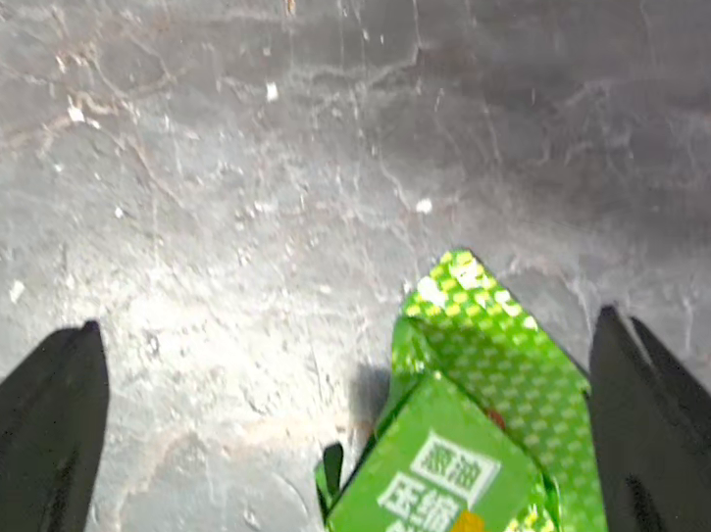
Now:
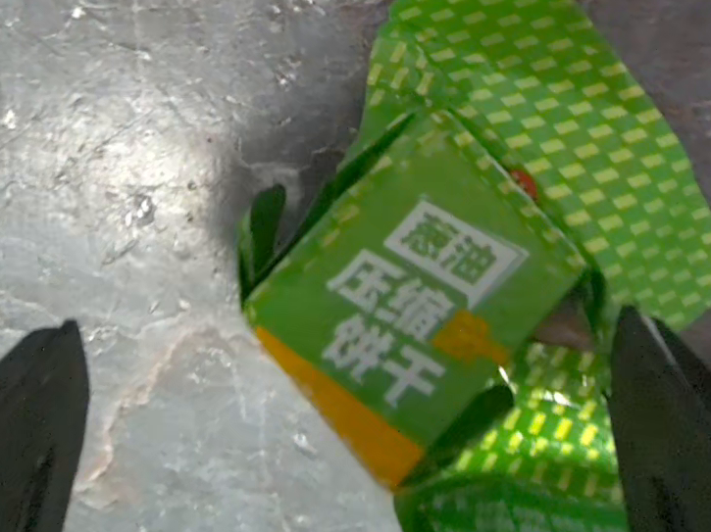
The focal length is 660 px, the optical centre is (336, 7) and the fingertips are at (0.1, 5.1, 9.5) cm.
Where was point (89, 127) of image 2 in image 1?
[121, 289]
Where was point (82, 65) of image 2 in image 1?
[120, 247]
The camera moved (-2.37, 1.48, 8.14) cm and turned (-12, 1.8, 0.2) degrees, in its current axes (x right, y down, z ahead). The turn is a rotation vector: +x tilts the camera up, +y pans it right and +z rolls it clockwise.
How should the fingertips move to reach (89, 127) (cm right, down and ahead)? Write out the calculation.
Same point in image 1: (121, 289)
Lens distortion: small, but non-square pixels can throw off triangulation
Estimated depth ≈ 12.8 cm
Right of the camera = (x - centre x) · depth / focal length = (89 - 336) · 12.8 / 660 = -4.8 cm
Down from the camera = (y - centre y) · depth / focal length = (127 - 7) · 12.8 / 660 = 2.3 cm
Offset = (right, down, depth) - fingertips = (-4.8, 2.3, 12.8) - (0.1, 5.1, 9.5) = (-4.9, -2.8, 3.3) cm
Between the fingers? no
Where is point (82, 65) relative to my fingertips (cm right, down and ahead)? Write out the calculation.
Same point in image 1: (120, 247)
Lens distortion: small, but non-square pixels can throw off triangulation
Estimated depth ≈ 12.7 cm
Right of the camera = (x - centre x) · depth / focal length = (82 - 336) · 12.7 / 660 = -4.9 cm
Down from the camera = (y - centre y) · depth / focal length = (65 - 7) · 12.7 / 660 = 1.1 cm
Offset = (right, down, depth) - fingertips = (-4.9, 1.1, 12.7) - (0.1, 5.1, 9.5) = (-5.0, -4.0, 3.2) cm
Between the fingers? no
